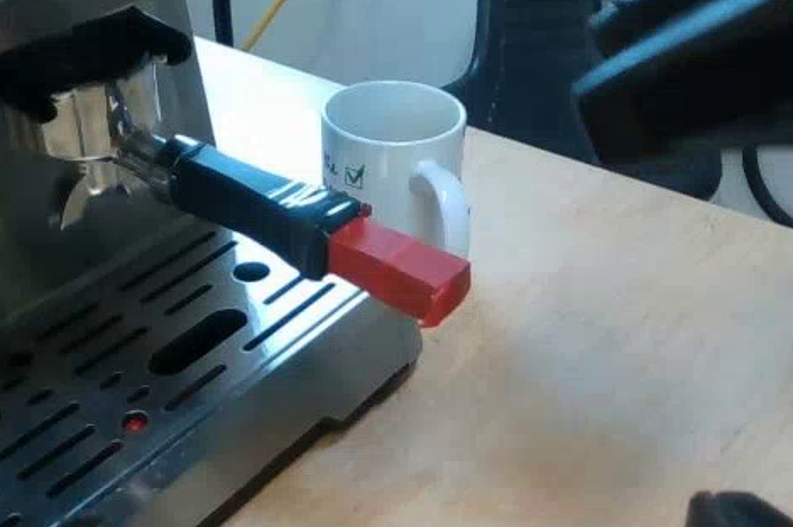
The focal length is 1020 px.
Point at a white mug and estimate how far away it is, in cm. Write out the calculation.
Position in the image: (411, 191)
Edge pixels: (323, 168), (460, 168)
Size in pixels = 460 - 323 = 137 px
Actual size ≈ 7.6 cm
Depth = focal length × actual size / size in pixels = 1020 × 7.6 / 137 = 56.6 cm
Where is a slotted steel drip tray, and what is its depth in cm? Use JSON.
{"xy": [144, 392], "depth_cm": 43.6}
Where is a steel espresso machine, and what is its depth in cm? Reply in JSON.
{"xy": [95, 318], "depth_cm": 47.2}
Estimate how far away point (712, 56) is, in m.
0.250
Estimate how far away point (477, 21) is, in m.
1.271
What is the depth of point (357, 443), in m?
0.493
